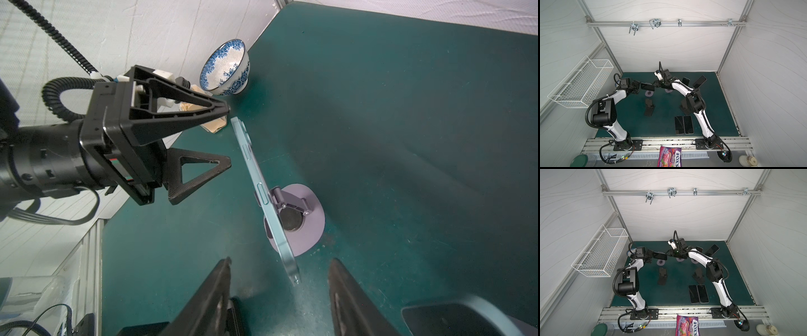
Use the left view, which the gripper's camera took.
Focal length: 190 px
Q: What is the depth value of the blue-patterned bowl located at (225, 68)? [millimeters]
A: Approx. 433 millimeters.
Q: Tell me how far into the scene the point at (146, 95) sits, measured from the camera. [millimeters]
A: Approx. 155 millimeters.
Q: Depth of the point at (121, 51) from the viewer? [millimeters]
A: Approx. 370 millimeters.
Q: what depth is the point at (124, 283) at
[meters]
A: Approx. 0.369 meters.
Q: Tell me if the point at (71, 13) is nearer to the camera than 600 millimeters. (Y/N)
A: Y.
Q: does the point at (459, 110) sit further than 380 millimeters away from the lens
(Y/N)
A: N.
